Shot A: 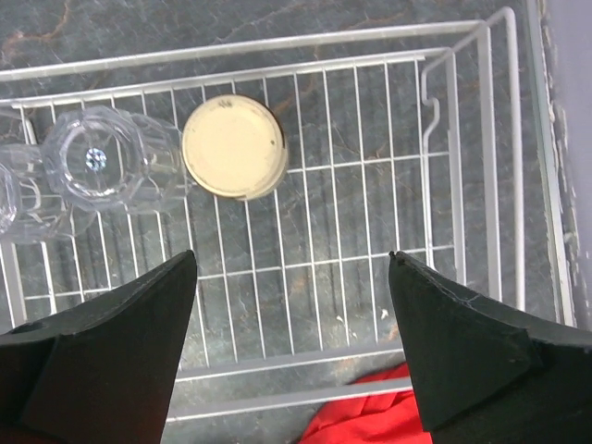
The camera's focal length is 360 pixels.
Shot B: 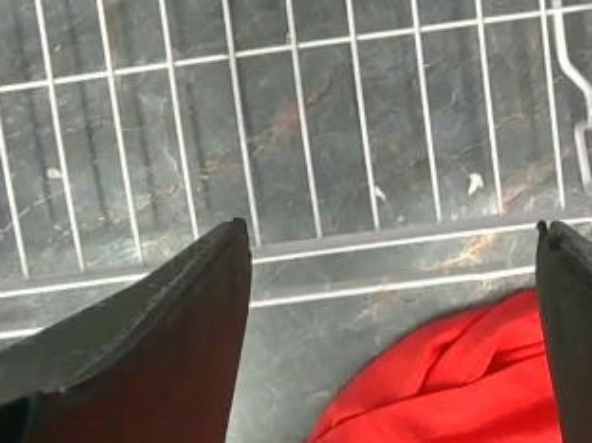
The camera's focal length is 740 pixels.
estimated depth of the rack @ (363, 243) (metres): 0.367
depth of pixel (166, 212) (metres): 0.382
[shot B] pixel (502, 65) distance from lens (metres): 0.341
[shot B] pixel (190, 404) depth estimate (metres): 0.111
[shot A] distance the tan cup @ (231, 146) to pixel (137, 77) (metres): 0.189
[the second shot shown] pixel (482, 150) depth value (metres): 0.350
